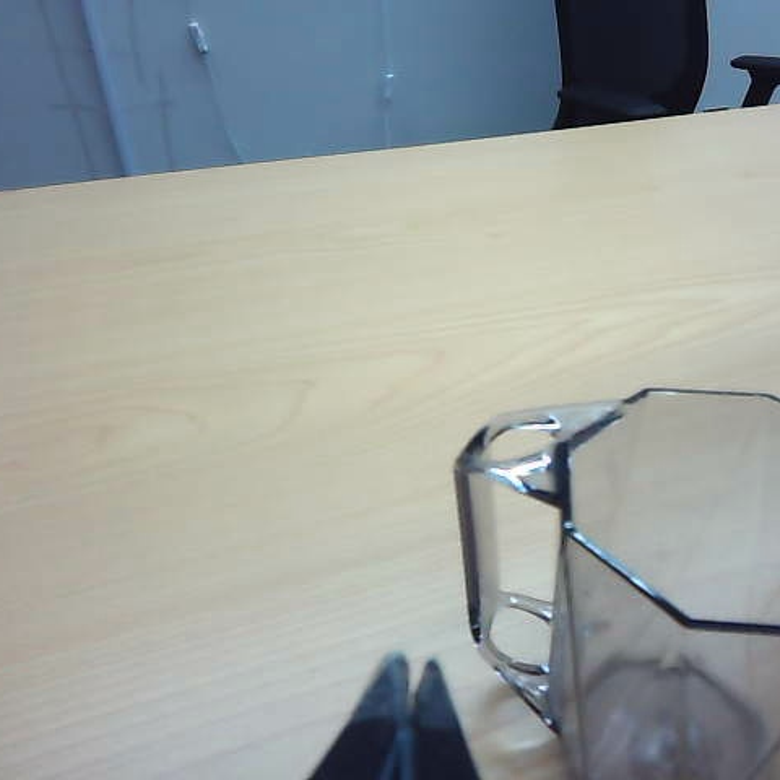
Query: sideways offset the mug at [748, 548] vs gripper
Result: 8.4 centimeters to the right
Query: What's the forward offset of the mug from the fingertips along the tool axis?
Result: 10.2 centimeters
